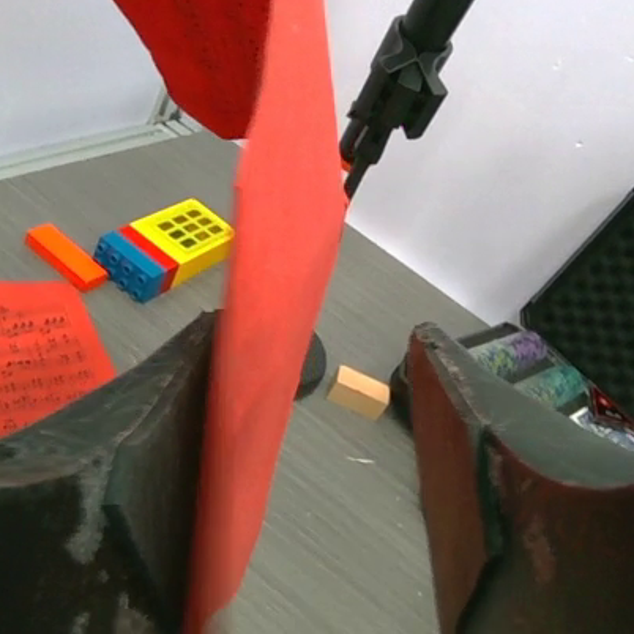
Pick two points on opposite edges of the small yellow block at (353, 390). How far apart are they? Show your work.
Real size ≈ 5.1 cm
Opposite edges: (334, 381), (387, 405)
Size in pixels = √((387 - 334)² + (405 - 381)²) = 58 px
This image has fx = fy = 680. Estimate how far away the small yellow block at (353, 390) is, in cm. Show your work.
Distance = focal length · real size / size in pixels = 680 · 5.1 / 58 = 59.8 cm
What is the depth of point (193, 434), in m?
0.114
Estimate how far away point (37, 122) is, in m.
0.775
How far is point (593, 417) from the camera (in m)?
0.650
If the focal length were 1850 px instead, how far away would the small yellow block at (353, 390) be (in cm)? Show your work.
Distance = focal length · real size / size in pixels = 1850 · 5.1 / 58 = 162.7 cm
